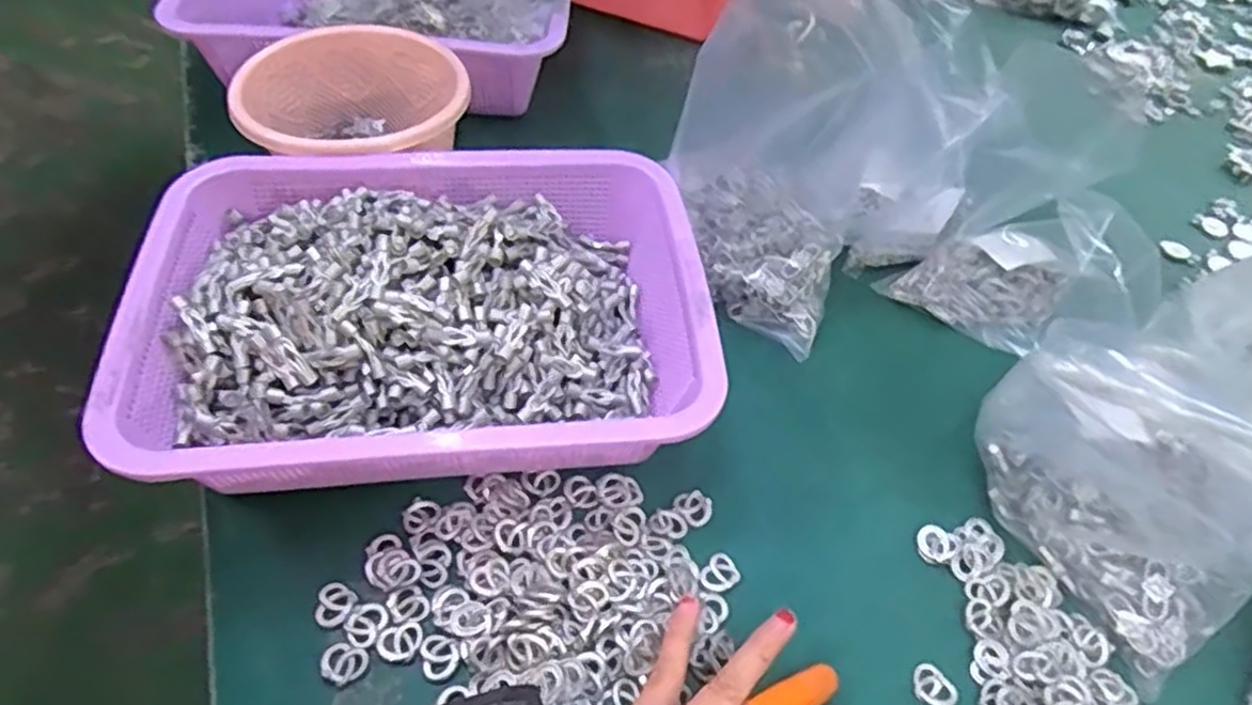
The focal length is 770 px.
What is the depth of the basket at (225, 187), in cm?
43.6
